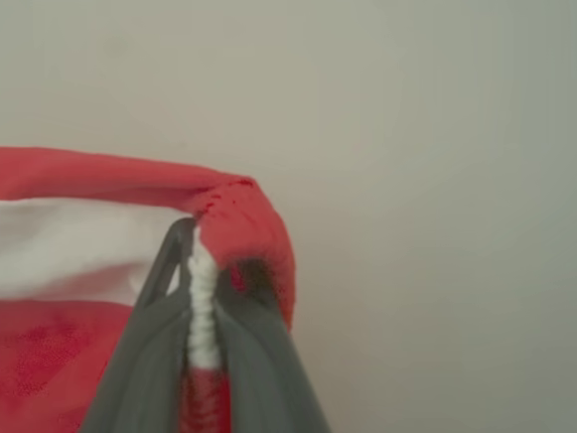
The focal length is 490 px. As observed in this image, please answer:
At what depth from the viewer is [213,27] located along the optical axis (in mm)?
296

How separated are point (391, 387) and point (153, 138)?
20.9 cm

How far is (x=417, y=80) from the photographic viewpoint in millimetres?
239

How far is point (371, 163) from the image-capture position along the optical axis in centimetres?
25.7

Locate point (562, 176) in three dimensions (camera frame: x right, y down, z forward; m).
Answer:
(0.119, -0.018, 0.230)

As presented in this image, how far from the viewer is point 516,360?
263 millimetres

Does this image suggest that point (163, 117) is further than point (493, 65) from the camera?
Yes

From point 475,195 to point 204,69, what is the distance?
0.563 feet

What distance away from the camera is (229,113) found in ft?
0.972

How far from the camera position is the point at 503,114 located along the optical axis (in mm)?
229

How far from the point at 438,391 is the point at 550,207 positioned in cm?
11.7

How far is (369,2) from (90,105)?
19.8 centimetres

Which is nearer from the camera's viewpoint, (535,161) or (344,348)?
(535,161)

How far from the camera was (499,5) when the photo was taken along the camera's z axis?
21.8 cm

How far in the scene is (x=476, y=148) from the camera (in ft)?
0.778

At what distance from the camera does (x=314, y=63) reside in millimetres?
269

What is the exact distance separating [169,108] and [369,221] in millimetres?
146

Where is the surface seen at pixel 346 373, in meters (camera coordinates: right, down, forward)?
(0.034, 0.094, 0.298)

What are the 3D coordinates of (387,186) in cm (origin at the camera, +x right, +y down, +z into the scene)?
(4.9, -1.5, 25.6)

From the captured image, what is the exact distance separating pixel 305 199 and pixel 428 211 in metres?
0.063
